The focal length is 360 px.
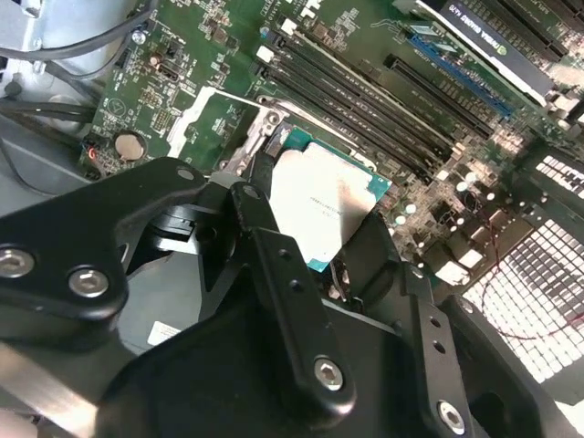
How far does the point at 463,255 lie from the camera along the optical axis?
0.945 feet

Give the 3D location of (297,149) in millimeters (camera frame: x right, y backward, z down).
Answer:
(3, -134, -25)

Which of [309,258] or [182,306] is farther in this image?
[182,306]

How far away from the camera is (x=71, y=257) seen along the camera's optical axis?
0.064 m

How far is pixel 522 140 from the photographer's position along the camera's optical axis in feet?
0.879

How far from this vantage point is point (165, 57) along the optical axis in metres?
0.234

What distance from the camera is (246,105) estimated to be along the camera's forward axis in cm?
25.5

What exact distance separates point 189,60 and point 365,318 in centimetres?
21.6

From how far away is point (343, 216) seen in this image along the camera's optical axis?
146mm

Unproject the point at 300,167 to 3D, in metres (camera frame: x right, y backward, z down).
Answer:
(0.004, -0.136, -0.019)

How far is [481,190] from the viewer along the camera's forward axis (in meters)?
0.286

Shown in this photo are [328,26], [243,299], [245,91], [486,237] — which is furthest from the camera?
[486,237]

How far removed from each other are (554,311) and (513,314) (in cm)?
2.8

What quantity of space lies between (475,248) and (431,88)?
132 mm

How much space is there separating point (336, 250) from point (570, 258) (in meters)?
0.179

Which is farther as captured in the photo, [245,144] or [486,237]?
[486,237]

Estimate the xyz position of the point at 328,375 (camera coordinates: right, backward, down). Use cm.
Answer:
(0.7, -6.3, 2.8)

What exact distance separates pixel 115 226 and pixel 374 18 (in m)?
0.218

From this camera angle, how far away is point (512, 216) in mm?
283

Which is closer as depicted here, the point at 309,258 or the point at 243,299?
the point at 243,299

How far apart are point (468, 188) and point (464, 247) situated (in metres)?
0.048

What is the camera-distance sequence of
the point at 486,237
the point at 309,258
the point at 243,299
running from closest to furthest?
the point at 243,299 < the point at 309,258 < the point at 486,237

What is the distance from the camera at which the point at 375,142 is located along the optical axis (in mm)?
267
